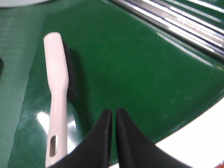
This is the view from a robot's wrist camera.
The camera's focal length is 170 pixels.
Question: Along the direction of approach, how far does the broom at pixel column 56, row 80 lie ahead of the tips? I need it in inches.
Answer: The broom at pixel column 56, row 80 is 6.4 inches ahead.

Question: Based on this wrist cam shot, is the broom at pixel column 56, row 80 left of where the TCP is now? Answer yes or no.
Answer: yes

